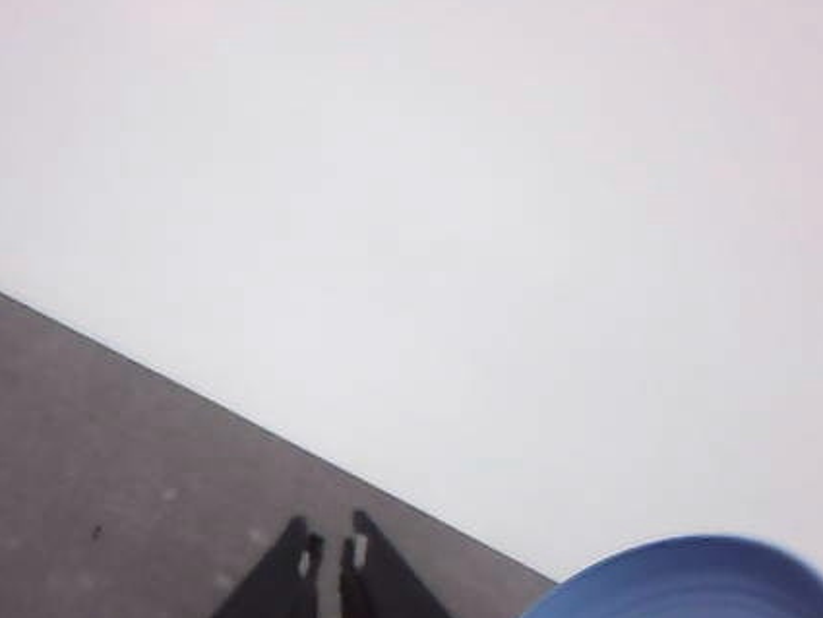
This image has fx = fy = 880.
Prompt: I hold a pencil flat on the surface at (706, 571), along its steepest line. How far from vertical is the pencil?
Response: about 9 degrees

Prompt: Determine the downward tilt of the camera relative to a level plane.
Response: about 7 degrees

